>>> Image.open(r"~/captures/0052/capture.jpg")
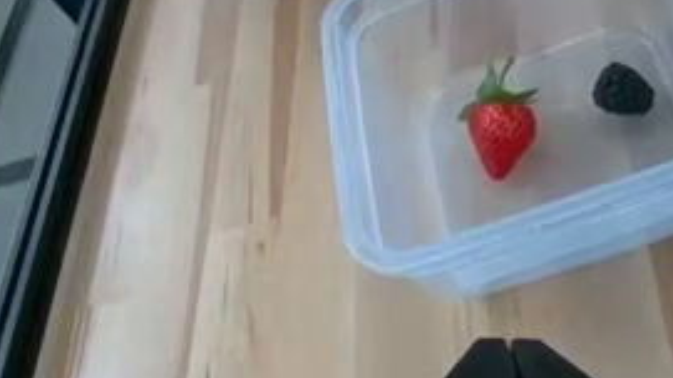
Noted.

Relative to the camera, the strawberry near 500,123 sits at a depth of 35.5 centimeters.
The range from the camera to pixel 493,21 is 40.1 centimeters.
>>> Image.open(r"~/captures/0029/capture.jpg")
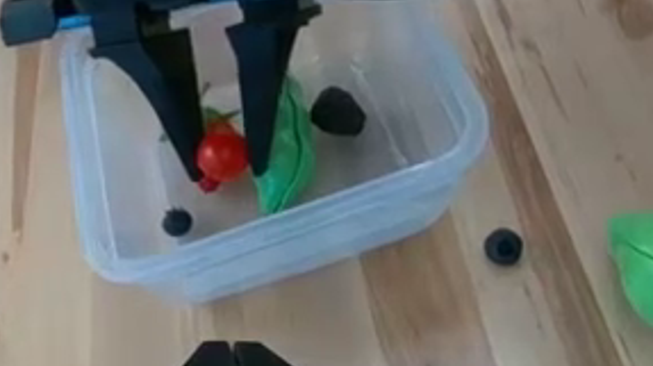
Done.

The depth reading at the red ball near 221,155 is 35.1 centimeters.
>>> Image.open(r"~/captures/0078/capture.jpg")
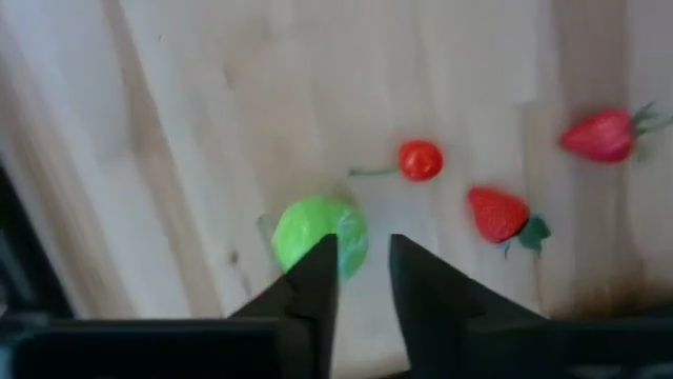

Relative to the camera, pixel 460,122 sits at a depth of 20.1 centimeters.
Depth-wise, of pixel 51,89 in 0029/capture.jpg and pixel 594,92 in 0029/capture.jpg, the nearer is pixel 594,92 in 0029/capture.jpg.
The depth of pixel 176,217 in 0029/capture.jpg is 36.4 centimeters.
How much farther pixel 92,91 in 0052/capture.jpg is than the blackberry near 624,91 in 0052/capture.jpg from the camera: 19.9 centimeters.
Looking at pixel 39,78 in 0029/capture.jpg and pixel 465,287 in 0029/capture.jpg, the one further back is pixel 39,78 in 0029/capture.jpg.
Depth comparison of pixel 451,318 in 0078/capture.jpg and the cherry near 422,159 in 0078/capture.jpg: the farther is the cherry near 422,159 in 0078/capture.jpg.
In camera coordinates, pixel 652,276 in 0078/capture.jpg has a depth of 23.4 centimeters.
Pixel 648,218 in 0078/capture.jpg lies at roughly 22.3 centimeters from the camera.
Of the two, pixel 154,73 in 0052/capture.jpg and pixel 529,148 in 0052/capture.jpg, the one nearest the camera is pixel 529,148 in 0052/capture.jpg.
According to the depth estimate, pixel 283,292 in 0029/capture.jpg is 33.5 centimeters from the camera.
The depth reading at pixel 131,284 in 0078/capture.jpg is 21.6 centimeters.
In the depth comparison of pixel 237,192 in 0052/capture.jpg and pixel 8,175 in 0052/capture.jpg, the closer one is pixel 237,192 in 0052/capture.jpg.
